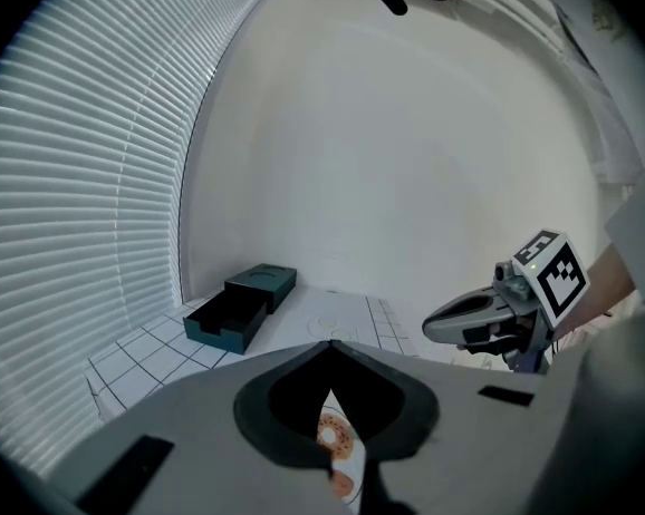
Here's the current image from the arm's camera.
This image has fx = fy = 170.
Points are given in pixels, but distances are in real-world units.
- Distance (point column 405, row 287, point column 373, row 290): 12.9 centimeters.
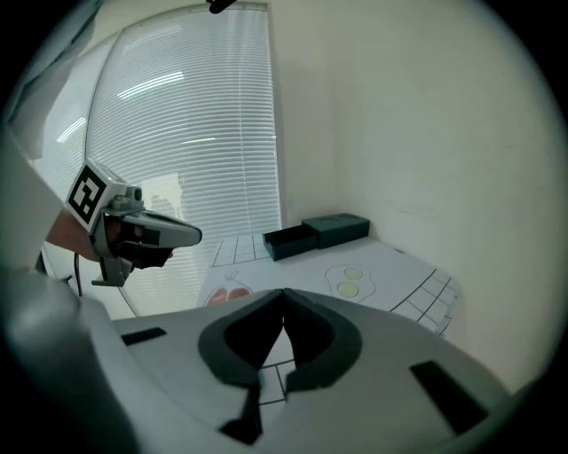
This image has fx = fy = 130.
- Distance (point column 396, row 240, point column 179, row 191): 87.1 centimeters.
